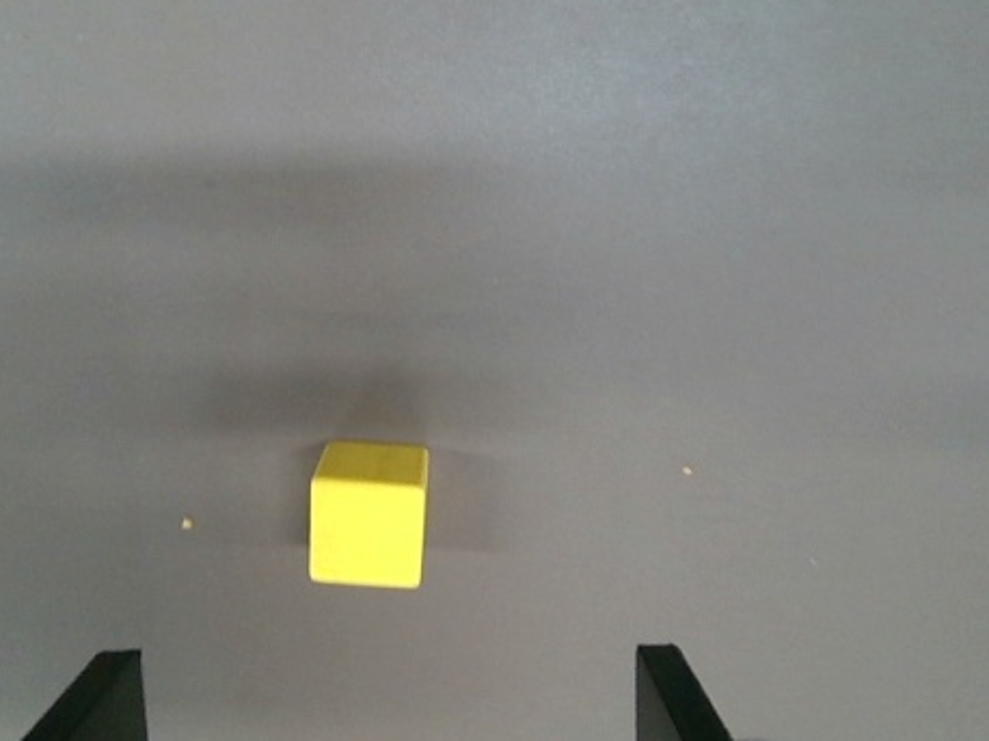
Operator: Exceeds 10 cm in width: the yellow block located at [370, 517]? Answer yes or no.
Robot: No.
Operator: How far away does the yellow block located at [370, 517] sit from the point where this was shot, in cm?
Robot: 36.3
